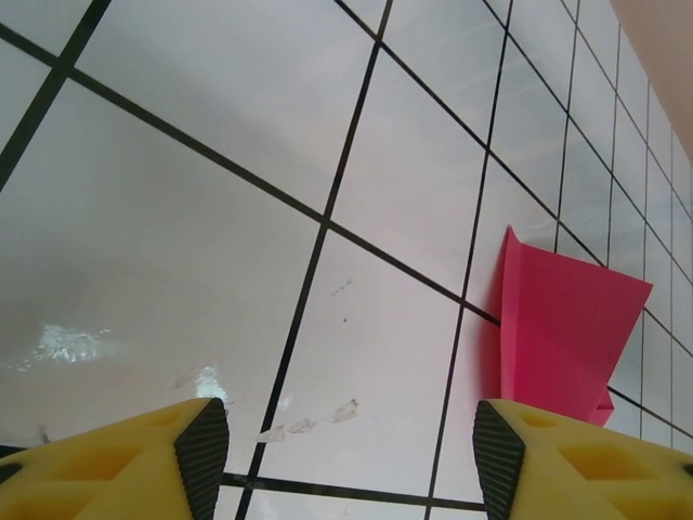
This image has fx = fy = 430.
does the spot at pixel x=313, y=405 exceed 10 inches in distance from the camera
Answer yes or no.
No.
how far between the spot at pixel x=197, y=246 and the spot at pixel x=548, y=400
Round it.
8 inches.
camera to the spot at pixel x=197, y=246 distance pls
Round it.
6 inches.
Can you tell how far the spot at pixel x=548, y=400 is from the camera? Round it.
10 inches.
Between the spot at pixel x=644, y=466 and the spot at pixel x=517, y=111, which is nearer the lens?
The spot at pixel x=644, y=466.
